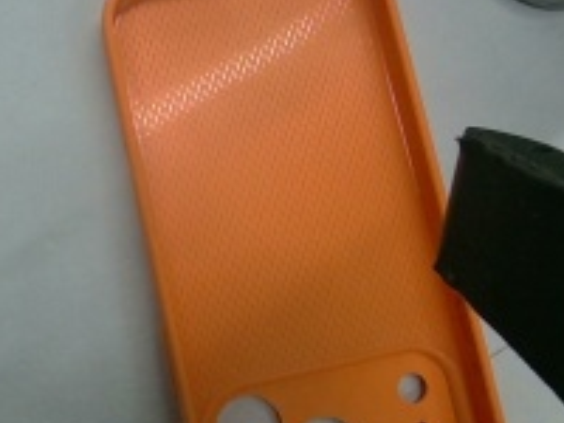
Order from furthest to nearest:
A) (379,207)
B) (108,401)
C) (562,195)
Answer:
(379,207) > (108,401) > (562,195)

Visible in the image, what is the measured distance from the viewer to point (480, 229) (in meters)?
0.10

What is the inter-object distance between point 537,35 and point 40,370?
0.16 meters

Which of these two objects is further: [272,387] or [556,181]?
[272,387]

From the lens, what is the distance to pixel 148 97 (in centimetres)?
15.6

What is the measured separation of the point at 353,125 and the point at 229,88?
34 mm

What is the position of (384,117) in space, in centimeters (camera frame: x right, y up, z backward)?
(2.6, 2.5, -17.1)

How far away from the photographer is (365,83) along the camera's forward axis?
17.1cm

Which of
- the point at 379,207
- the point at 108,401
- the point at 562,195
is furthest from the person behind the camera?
the point at 379,207

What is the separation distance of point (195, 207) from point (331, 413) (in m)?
0.06

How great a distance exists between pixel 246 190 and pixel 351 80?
41 mm

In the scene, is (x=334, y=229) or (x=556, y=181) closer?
(x=556, y=181)

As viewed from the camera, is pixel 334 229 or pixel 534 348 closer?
pixel 534 348

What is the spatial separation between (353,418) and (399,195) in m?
0.06

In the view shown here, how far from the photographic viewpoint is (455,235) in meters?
0.10

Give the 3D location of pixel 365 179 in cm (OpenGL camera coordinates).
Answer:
(2.1, 0.9, -16.8)

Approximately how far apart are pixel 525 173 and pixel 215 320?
8.8 cm

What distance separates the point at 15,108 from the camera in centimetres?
14.7

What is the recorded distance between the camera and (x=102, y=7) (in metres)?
0.15

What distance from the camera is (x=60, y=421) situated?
14.4cm

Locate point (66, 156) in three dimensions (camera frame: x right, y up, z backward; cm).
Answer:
(-5.5, 1.4, -15.0)

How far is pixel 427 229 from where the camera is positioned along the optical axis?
171mm

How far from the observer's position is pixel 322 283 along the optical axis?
16.3 cm
